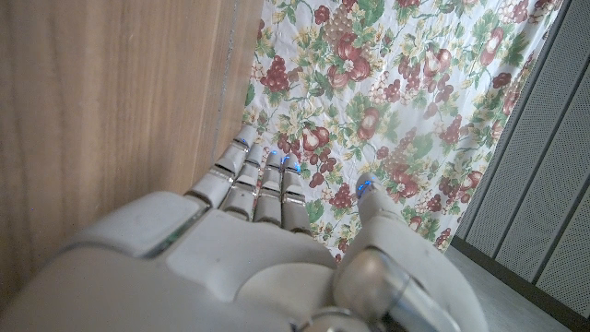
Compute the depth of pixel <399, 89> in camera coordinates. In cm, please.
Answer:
63.5
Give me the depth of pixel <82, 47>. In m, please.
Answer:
0.100
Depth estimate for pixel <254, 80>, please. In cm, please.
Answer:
59.0
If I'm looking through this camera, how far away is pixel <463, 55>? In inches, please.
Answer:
24.5
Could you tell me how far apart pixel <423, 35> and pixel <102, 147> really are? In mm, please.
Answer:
762
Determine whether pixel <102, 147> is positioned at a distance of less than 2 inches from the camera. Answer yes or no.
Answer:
no
